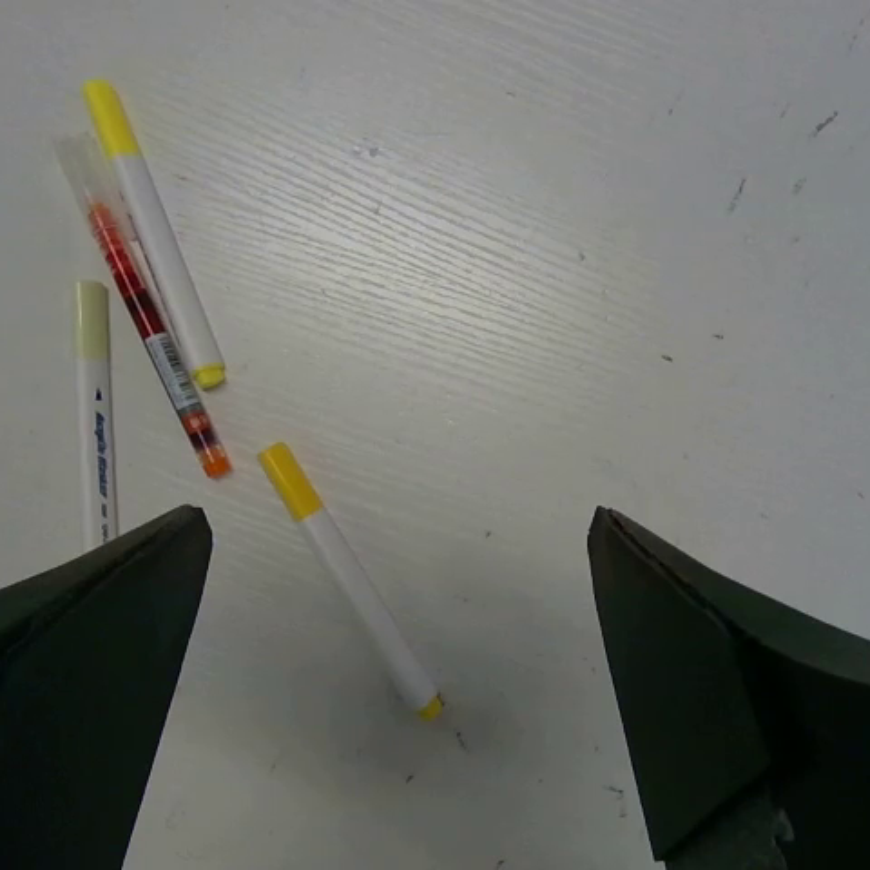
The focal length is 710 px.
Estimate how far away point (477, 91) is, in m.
0.27
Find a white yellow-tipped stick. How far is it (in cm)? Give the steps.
Pixel: (280, 463)
Edge pixels: (269, 447), (434, 716)
Apparent size = sqrt((434 - 269)^2 + (716 - 447)^2) = 316 px
Actual size: about 12.3 cm
Distance = focal length * actual size / apparent size = 710 * 12.3 / 316 = 27.6 cm
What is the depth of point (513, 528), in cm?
28.0
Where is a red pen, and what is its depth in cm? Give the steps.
Pixel: (78, 154)
Edge pixels: (71, 138), (223, 475)
Apparent size = sqrt((223 - 71)^2 + (475 - 138)^2) = 370 px
Actual size: about 14.4 cm
Distance = focal length * actual size / apparent size = 710 * 14.4 / 370 = 27.6 cm
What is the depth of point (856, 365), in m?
0.28
